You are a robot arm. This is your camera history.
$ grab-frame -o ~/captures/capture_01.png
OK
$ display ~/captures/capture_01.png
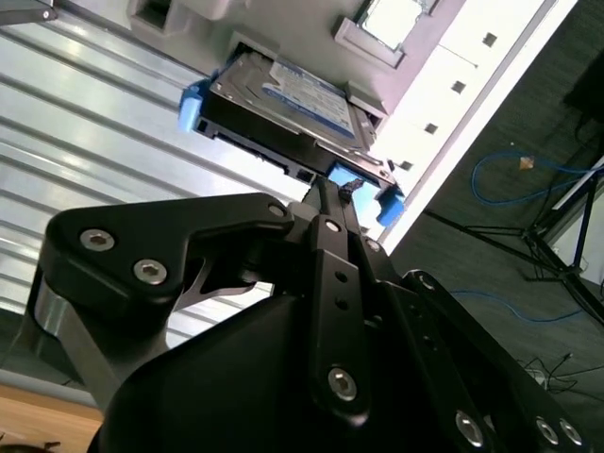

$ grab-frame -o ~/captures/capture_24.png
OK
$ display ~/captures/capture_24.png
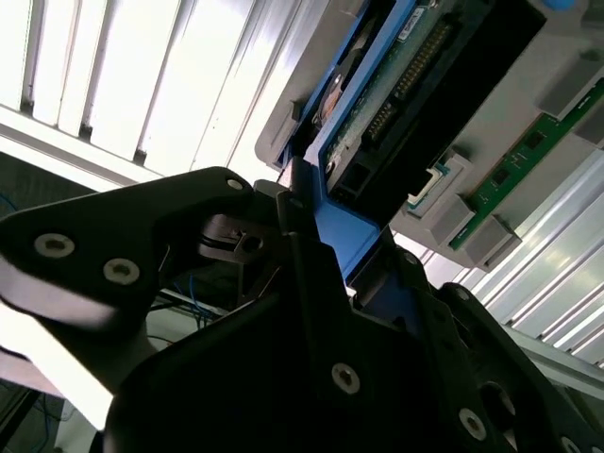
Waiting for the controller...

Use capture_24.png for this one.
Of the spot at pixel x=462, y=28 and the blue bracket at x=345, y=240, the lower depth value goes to the spot at pixel x=462, y=28.
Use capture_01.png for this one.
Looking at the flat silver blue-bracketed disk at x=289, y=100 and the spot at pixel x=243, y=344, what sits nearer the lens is the spot at pixel x=243, y=344.
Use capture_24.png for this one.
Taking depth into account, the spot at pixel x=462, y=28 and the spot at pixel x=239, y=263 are 3 in apart.
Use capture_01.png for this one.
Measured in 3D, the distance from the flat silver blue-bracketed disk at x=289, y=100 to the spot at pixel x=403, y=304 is 6 in.
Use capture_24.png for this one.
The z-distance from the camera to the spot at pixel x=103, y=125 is 10 in.
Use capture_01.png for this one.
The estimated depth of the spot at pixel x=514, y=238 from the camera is 51 in.
